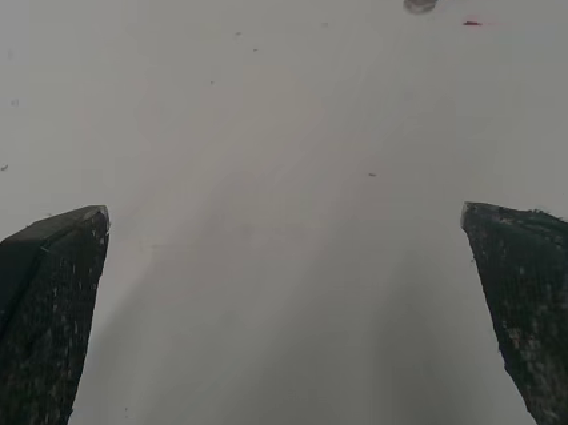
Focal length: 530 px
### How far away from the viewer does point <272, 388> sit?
roughly 13.1 cm

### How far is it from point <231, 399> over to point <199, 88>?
roughly 11.2 cm

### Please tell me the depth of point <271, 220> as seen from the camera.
roughly 15.9 cm

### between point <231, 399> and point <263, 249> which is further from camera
point <263, 249>

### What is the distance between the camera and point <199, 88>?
roughly 19.2 cm

